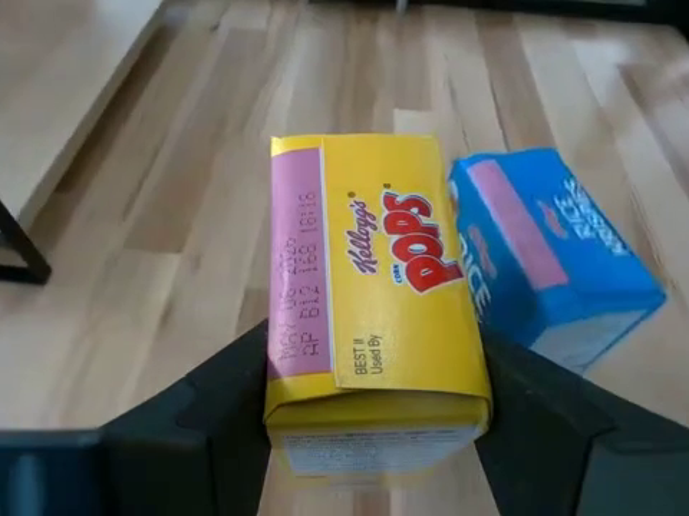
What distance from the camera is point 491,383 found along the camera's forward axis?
0.086 m

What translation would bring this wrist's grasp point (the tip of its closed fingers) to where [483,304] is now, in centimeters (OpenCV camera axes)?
(4.2, -0.3, 5.7)

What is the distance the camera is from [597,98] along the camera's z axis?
0.426 metres

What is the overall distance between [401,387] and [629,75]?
0.502m

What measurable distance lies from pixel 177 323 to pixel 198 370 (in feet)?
0.638

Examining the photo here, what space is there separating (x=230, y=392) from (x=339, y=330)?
2.3cm

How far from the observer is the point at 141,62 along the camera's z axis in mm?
415

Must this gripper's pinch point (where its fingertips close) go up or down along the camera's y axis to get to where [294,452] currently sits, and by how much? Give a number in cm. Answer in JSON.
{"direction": "down", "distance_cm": 1.9}

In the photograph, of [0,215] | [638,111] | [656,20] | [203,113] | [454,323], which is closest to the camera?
[454,323]

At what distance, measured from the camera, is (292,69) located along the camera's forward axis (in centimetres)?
42.2

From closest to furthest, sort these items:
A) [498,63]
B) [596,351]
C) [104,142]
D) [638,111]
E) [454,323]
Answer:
[454,323], [596,351], [104,142], [638,111], [498,63]

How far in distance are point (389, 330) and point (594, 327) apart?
0.302 feet

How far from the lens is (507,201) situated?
15.7 centimetres

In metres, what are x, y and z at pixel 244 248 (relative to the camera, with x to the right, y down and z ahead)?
(-0.063, -0.006, 0.293)

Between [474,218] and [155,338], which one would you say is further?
[155,338]

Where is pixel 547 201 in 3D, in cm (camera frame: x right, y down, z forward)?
(6.8, -1.9, 15.8)

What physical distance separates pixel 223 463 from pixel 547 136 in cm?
39.2

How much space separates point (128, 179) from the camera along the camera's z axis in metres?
0.323

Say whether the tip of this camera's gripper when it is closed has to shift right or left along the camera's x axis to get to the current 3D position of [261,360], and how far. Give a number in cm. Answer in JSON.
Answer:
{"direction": "left", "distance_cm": 2.2}

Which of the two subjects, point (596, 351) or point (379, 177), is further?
point (596, 351)

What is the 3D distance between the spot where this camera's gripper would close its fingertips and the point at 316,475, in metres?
0.038

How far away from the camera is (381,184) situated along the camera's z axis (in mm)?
102

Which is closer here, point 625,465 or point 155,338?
point 625,465

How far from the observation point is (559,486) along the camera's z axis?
6.7 cm

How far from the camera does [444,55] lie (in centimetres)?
45.5

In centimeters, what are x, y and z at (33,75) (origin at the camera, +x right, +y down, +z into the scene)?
(-21.9, -12.9, 32.0)

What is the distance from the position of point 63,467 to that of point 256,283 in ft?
0.800
